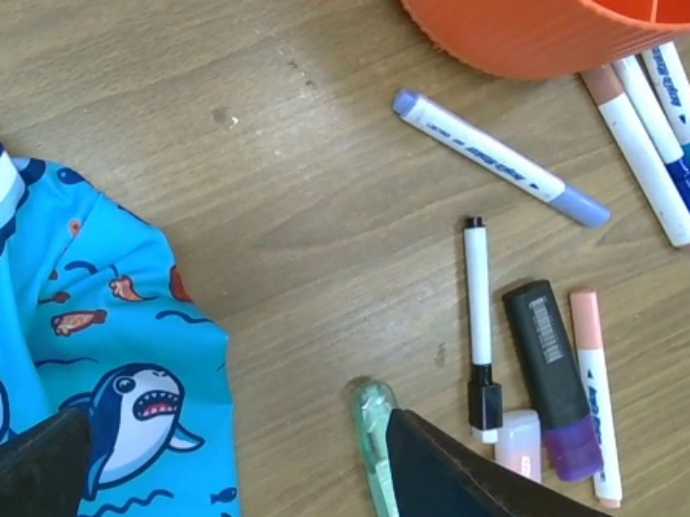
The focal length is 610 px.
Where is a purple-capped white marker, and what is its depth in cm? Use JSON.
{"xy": [500, 157], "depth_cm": 27.8}
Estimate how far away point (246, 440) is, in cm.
28.9
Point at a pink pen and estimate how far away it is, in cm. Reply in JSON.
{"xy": [594, 401], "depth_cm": 31.5}
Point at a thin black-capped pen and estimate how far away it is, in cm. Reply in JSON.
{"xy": [478, 328], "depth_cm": 29.5}
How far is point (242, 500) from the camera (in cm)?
29.4
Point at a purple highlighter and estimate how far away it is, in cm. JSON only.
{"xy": [549, 378], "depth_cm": 30.1}
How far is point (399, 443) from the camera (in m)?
0.140
